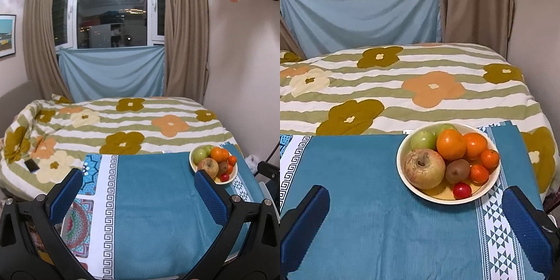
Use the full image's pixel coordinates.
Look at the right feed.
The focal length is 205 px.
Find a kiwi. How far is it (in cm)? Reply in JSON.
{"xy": [456, 170], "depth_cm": 32.6}
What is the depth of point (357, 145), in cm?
46.8
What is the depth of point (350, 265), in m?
0.269
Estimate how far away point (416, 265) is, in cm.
27.1
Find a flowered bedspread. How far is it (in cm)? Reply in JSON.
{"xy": [364, 88], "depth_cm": 96.7}
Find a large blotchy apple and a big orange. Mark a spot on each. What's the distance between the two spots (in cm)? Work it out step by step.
Large blotchy apple: pixel (424, 168), depth ≈ 33.2 cm
Big orange: pixel (450, 143), depth ≈ 34.9 cm
Difference in the image plane ≈ 6.0 cm
Depth difference = 34.9 - 33.2 = 1.7 cm
Straight-line distance = √(difference in the image plane² + depth difference²) = √(6.0² + 1.7²) = 6.2 cm
